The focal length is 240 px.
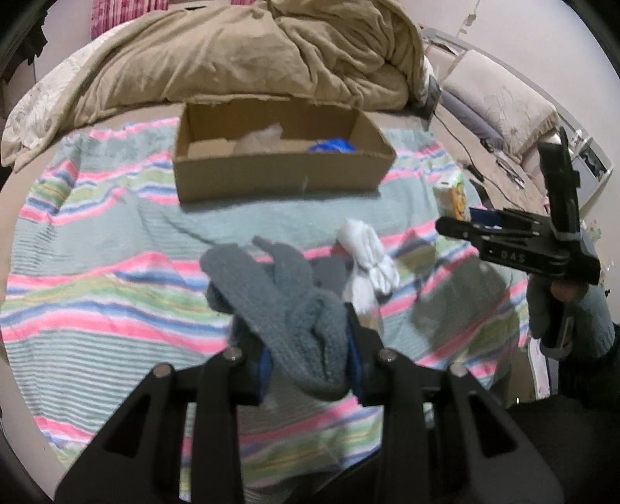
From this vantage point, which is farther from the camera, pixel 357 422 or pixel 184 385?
pixel 357 422

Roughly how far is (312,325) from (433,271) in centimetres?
25.3

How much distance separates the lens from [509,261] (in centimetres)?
13.6

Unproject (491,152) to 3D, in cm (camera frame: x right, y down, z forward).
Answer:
(84.6, -45.4, 77.9)

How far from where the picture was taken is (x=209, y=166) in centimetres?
19.8

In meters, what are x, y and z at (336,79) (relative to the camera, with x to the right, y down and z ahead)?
(0.068, -0.416, 0.465)

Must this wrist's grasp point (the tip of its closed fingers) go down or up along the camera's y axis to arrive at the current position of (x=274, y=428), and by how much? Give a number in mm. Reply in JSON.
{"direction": "down", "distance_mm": 112}

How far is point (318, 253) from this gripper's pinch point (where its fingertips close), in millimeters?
129

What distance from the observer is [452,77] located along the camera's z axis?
98.7 centimetres

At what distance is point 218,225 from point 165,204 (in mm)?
71

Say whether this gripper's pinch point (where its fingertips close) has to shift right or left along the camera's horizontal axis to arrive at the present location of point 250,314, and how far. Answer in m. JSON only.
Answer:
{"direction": "left", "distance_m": 0.023}

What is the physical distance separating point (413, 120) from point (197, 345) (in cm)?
86.3

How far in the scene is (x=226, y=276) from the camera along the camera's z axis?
10.0 cm

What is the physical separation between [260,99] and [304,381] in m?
0.313

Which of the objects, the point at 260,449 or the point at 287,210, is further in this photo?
the point at 287,210

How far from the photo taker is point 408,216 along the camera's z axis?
1.016 feet

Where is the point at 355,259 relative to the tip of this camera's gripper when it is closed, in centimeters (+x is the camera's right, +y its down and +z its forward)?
(4.9, -2.6, 10.7)

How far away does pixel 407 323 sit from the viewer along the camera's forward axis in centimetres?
25.2

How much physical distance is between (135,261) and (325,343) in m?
0.185

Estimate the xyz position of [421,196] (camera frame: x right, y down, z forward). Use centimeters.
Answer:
(17.3, -8.4, 33.0)

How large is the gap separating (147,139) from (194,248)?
220 mm

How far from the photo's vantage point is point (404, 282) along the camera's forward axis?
0.268m

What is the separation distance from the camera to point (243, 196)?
0.252 metres

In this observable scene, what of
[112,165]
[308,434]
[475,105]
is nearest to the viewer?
[308,434]

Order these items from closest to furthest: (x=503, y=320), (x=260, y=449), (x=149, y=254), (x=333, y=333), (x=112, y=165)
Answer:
(x=333, y=333), (x=260, y=449), (x=149, y=254), (x=503, y=320), (x=112, y=165)

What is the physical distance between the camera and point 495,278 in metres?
0.257

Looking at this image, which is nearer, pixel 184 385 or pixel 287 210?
pixel 184 385
